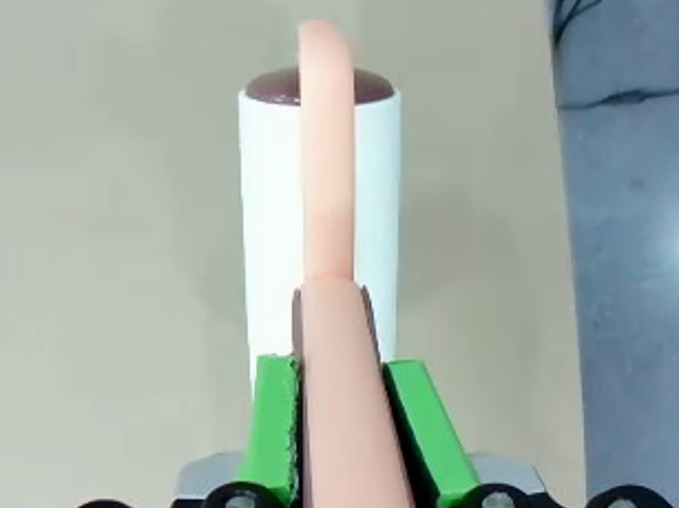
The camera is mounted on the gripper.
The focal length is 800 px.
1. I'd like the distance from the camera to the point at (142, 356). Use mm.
Approximately 339 millimetres.
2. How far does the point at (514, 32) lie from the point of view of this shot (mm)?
Depth: 288 millimetres.
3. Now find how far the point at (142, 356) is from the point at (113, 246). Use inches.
Straight line: 2.0 inches.
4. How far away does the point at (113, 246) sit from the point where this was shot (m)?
That's 0.330 metres.
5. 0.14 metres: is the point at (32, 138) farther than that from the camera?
Yep.
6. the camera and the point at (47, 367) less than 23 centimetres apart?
Nope.
